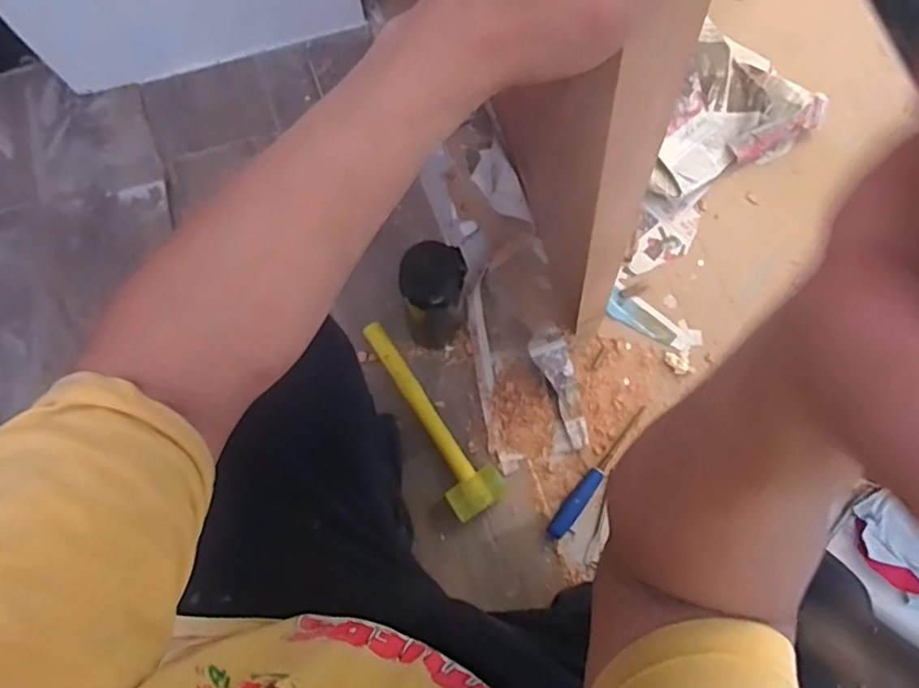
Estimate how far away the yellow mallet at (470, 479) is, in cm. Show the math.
Edge pixels: (365, 326), (487, 508)
Real span ≈ 32.2 cm
Span in pixels = √((487 - 365)² + (508 - 326)²) = 219 px
Focal length ≈ 620 px
Distance from the camera = focal length × real span / span in pixels = 620 × 32.2 / 219 = 91.2 cm
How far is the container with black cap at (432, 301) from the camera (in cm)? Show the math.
Edge pixels: (439, 241), (421, 346)
Real span ≈ 14.5 cm
Span in pixels = √((439 - 421)² + (346 - 241)²) = 107 px
Distance from the camera = focal length × real span / span in pixels = 620 × 14.5 / 107 = 84.0 cm
